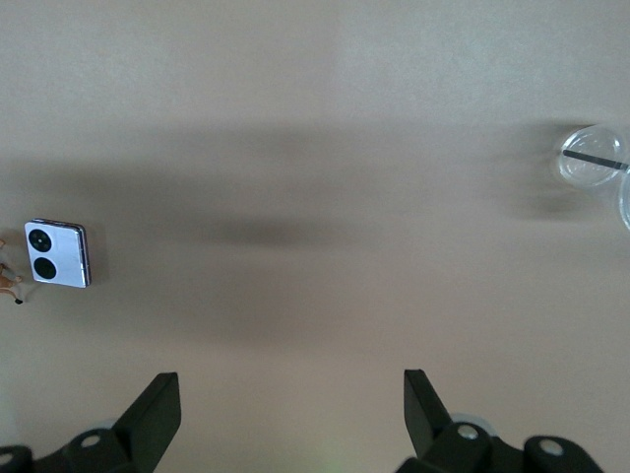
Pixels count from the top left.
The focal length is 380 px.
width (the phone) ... 80mm
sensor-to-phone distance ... 492mm
